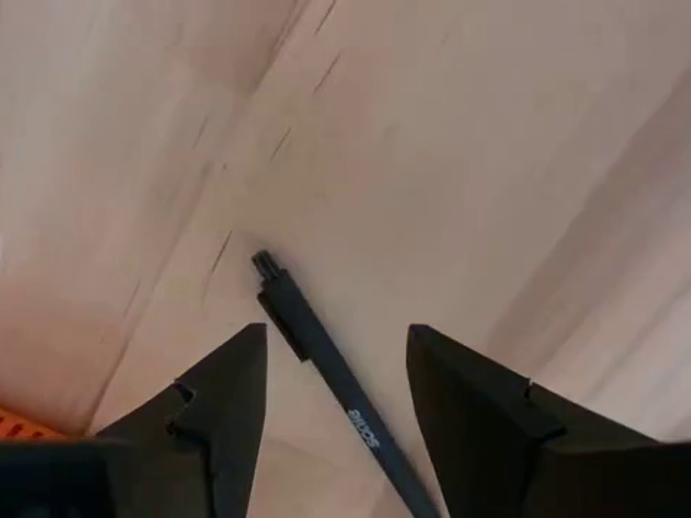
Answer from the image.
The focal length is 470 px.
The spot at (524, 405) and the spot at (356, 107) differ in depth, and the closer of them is the spot at (524, 405).
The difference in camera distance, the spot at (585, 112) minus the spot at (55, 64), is 0.024 metres.
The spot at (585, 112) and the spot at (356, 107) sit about 0.072 metres from each other.
